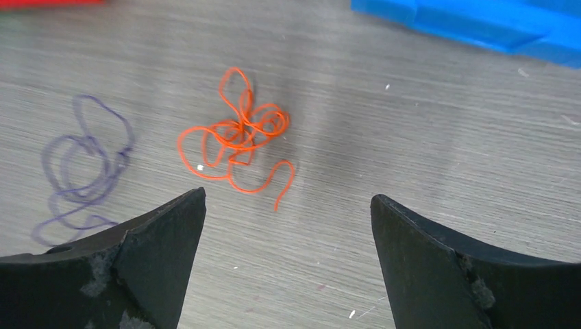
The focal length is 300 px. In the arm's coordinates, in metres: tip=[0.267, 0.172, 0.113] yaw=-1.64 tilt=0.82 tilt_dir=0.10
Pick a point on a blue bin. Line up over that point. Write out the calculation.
Blue bin: pixel (529, 27)
Where the gripper would land: (311, 176)
Gap right in the image ≈ 0.130 m
Gap up in the image ≈ 0.093 m
Image right, in the arm's axes = (cos(yaw), sin(yaw)) = (cos(-1.64), sin(-1.64)) = (-0.069, -0.998)
Image up, in the arm's axes = (-sin(yaw), cos(yaw)) = (0.998, -0.069)
Move = gap right × image right + gap up × image up = 0.130 × (-0.069, -0.998) + 0.093 × (0.998, -0.069) = (0.084, -0.136) m
Goal = tip + move = (0.267, 0.172) + (0.084, -0.136) = (0.351, 0.036) m
Length of the move = √(0.084² + (-0.136)²) = 0.160 m
Lined up before moving (within 0.02 m)? 0.160 ≥ 0.02, so no
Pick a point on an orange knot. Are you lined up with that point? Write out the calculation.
Orange knot: pixel (235, 133)
Where the gripper would land: (311, 176)
Gap right in the image ≈ -0.067 m
Gap up in the image ≈ 0.036 m
Image right, in the arm's axes = (cos(yaw), sin(yaw)) = (cos(-1.64), sin(-1.64)) = (-0.069, -0.998)
Image up, in the arm's axes = (-sin(yaw), cos(yaw)) = (0.998, -0.069)
Move = gap right × image right + gap up × image up = -0.067 × (-0.069, -0.998) + 0.036 × (0.998, -0.069) = (0.041, 0.064) m
Goal = tip + move = (0.267, 0.172) + (0.041, 0.064) = (0.308, 0.236) m
Length of the move = √(0.041² + 0.064²) = 0.076 m
Lined up (within 0.02 m)? 0.076 ≥ 0.02, so no
